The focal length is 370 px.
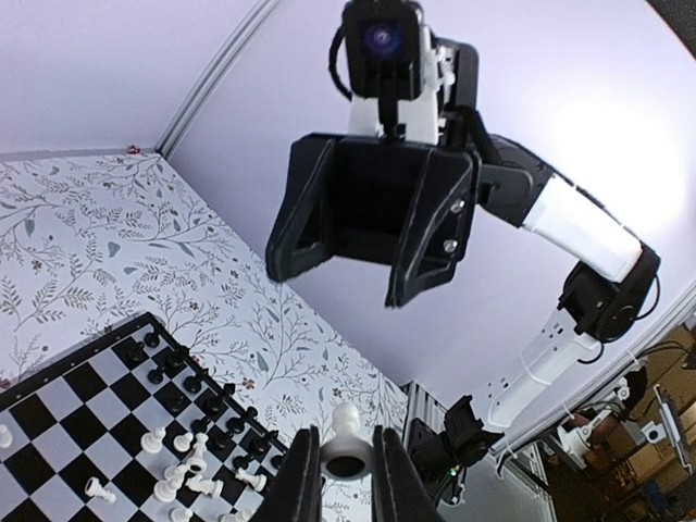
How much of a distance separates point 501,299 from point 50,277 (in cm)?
70.8

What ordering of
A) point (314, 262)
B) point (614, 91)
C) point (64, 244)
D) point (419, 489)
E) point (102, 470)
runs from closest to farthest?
point (419, 489) → point (314, 262) → point (102, 470) → point (64, 244) → point (614, 91)

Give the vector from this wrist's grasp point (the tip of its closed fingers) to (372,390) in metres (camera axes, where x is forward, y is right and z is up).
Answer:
(0.519, 0.048, -0.182)

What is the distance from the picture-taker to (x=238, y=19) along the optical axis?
60.2cm

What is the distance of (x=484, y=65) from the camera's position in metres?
0.554

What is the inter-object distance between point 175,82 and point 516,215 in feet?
2.118

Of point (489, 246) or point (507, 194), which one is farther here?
point (489, 246)

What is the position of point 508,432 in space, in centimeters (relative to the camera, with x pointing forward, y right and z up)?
(71.2, 36.7, -39.5)

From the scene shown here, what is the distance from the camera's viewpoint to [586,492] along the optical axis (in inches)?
100.25

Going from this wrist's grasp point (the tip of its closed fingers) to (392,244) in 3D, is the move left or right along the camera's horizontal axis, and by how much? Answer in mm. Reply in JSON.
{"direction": "right", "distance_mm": 25}

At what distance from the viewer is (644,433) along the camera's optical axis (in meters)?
0.599

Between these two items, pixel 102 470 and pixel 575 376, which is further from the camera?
pixel 575 376

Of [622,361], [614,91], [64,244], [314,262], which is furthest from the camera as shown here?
[622,361]

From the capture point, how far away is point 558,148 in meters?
0.555

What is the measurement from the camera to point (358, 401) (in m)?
0.562

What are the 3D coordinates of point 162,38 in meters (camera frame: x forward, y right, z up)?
(0.493, -0.302, 0.360)

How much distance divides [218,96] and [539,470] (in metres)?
1.263

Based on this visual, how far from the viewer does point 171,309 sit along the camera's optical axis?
0.429 metres

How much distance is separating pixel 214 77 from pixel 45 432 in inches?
26.85

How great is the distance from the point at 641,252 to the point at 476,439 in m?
0.330

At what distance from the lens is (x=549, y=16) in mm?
499

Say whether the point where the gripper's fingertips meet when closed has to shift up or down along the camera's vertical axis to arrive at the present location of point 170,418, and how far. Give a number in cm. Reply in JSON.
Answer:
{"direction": "down", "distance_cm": 10.1}

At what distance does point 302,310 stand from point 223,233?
0.201 metres

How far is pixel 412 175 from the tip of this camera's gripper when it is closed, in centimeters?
12.8

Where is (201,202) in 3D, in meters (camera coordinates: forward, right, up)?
(0.670, -0.273, 0.102)

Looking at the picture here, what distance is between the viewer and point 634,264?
320mm

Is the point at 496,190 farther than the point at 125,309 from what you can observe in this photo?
No
